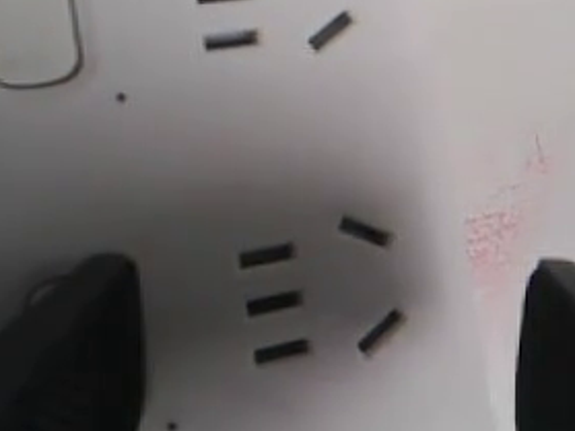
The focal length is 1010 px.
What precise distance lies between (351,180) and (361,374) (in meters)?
0.026

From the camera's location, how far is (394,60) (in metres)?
0.137

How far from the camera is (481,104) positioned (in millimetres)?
179

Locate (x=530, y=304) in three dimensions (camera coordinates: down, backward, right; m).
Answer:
(0.010, -0.114, 0.027)

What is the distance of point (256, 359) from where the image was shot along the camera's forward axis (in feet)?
0.442

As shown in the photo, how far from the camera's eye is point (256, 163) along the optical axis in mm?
132

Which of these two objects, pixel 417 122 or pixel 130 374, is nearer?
pixel 130 374

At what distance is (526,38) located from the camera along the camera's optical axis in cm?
18.1

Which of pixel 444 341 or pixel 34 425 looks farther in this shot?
pixel 444 341

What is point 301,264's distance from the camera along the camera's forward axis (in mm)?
135

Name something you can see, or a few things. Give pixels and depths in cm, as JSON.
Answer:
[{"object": "switch", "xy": [27, 13], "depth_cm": 12.2}]

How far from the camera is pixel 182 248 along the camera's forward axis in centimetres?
13.0

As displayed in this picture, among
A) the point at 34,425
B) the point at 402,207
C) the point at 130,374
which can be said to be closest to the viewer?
the point at 34,425

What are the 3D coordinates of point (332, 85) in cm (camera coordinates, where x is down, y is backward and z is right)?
(-1.7, -13.4, 0.6)

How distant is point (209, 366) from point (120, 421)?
20mm

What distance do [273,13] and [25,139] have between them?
0.035 metres

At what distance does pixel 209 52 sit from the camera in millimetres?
129
